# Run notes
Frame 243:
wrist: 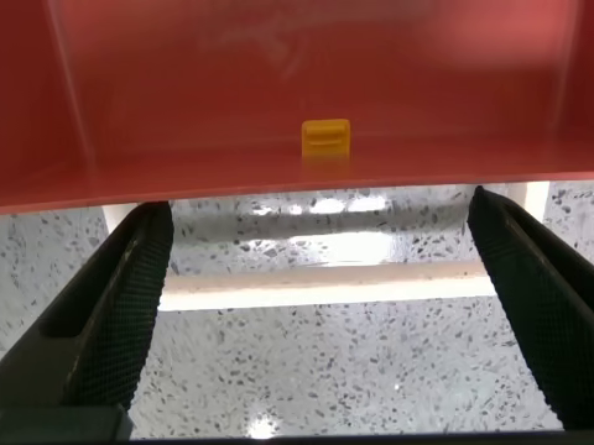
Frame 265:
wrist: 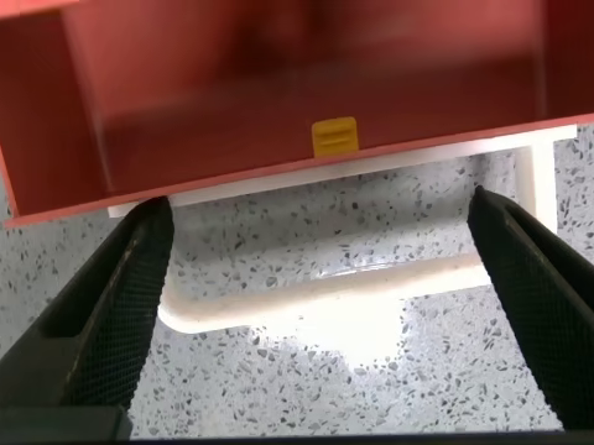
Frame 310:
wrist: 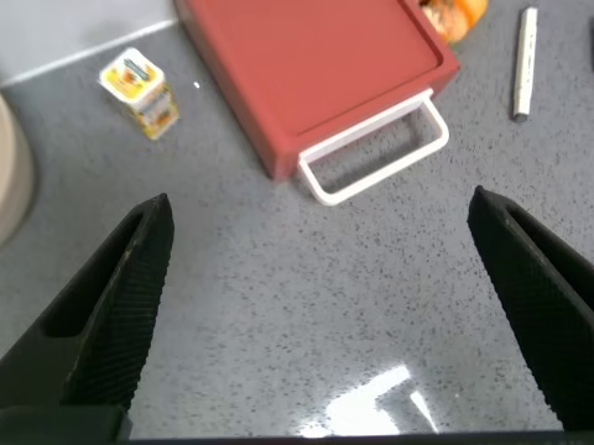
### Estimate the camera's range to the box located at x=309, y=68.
36.1cm

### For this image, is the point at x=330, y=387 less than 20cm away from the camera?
No

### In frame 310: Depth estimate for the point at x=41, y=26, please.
36.8cm

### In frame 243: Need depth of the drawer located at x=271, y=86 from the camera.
15.2cm

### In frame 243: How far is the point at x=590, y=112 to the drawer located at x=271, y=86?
11.5cm

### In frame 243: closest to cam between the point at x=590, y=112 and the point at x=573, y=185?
The point at x=590, y=112

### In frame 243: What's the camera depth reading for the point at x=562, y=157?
11.7cm

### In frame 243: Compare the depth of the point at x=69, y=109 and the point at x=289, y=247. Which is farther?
The point at x=289, y=247

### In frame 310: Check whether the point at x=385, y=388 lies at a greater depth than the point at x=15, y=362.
Yes

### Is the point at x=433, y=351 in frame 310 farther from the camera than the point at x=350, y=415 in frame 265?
Yes

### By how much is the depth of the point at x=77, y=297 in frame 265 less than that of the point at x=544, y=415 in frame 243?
14.3cm

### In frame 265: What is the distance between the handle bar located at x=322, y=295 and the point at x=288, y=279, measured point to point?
3.8cm

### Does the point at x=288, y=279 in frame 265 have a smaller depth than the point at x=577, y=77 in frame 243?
No

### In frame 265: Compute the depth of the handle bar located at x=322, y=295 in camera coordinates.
15.2cm

